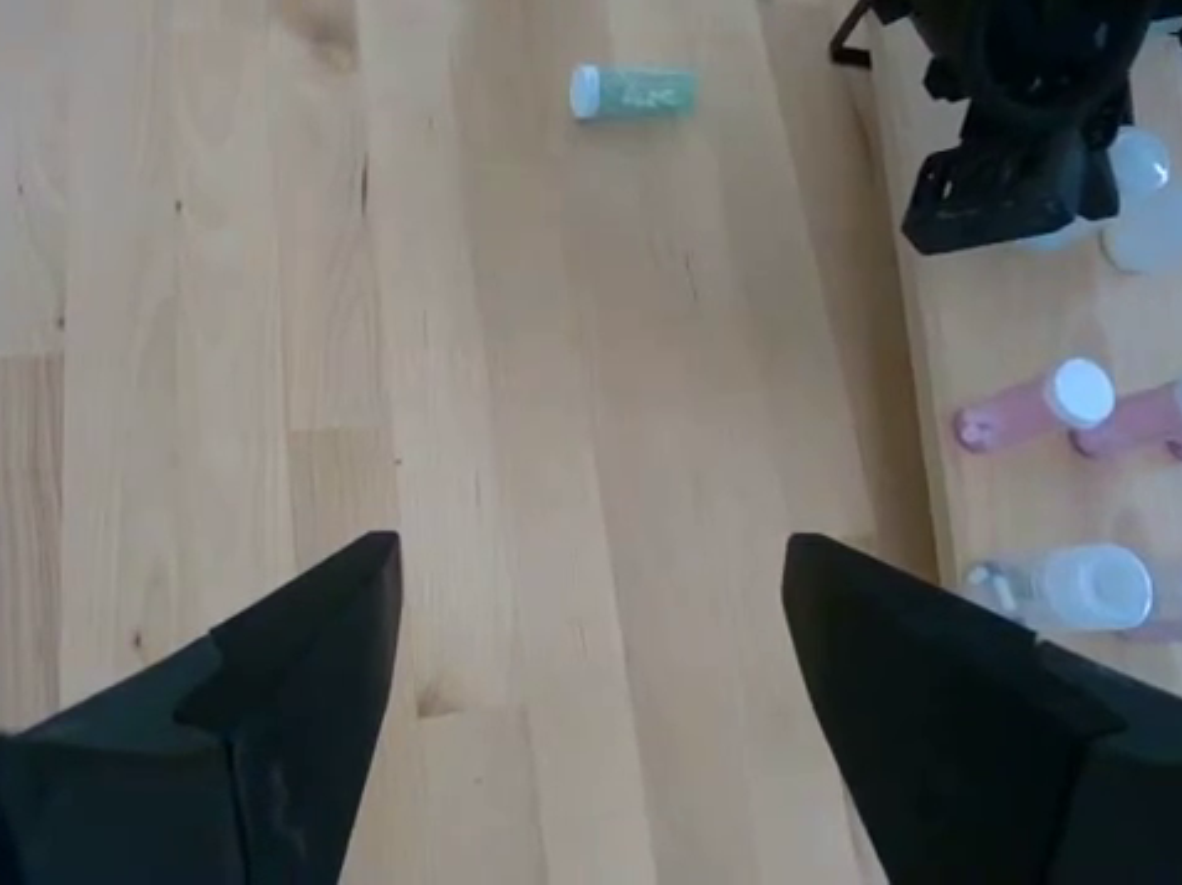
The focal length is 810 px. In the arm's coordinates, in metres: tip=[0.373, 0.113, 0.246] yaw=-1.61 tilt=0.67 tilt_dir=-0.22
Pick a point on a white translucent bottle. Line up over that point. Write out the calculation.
White translucent bottle: pixel (1069, 588)
Going straight down, the gripper lands at: (464, 651)
Offset right in the image ≈ 0.222 m
Offset up in the image ≈ 0.021 m
Image right, in the arm's axes = (cos(yaw), sin(yaw)) = (cos(-1.61), sin(-1.61)) = (-0.039, -0.999)
Image up, in the arm's axes = (-sin(yaw), cos(yaw)) = (0.999, -0.039)
Move = offset right * image right + offset up * image up = 0.222 * (-0.039, -0.999) + 0.021 * (0.999, -0.039) = (0.012, -0.223) m
Target = tip + move = (0.373, 0.113) + (0.012, -0.223) = (0.385, -0.110) m
Length of the move = sqrt(0.012^2 + (-0.223)^2) = 0.223 m
Lined up before moving (within 0.02 m)? 0.223 >= 0.02, so no
